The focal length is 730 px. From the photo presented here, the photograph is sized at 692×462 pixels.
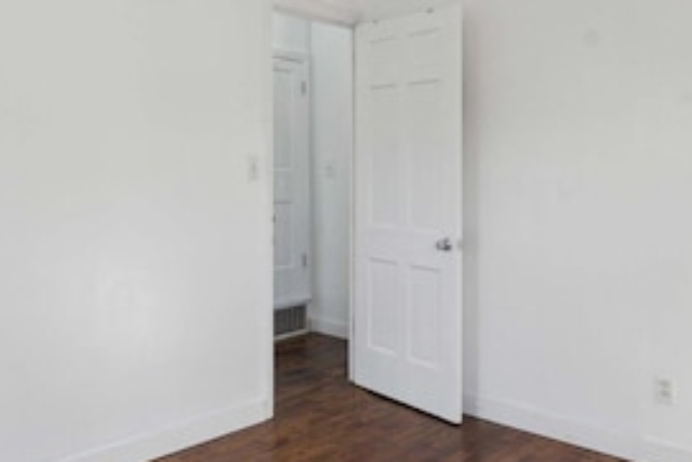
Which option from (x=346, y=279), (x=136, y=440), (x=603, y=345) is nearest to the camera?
(x=136, y=440)

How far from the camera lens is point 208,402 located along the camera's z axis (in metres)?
3.60

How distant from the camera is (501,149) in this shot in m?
4.05

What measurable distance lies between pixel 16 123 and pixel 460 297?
2.44m

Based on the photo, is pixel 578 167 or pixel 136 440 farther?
pixel 578 167

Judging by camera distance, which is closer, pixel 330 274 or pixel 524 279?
pixel 524 279

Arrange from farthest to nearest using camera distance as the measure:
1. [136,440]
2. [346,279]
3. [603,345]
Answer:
[346,279] → [603,345] → [136,440]

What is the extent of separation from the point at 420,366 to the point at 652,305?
1204mm

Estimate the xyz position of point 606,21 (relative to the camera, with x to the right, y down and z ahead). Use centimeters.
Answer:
(121, -101, 370)

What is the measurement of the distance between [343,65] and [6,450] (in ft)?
13.5

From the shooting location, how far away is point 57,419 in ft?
9.44

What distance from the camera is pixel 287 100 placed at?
19.4 feet

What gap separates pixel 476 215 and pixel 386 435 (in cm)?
128

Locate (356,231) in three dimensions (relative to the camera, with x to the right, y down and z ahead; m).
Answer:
(0.03, 0.00, 4.49)

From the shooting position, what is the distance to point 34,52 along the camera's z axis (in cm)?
272

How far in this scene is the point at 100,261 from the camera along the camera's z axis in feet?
10.0

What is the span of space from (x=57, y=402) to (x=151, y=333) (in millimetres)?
561

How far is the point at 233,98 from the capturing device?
12.0 ft

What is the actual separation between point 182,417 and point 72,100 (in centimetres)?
160

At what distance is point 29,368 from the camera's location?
277 cm

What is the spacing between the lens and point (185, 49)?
338cm

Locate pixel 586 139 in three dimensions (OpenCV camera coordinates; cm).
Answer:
(114, -46, 379)
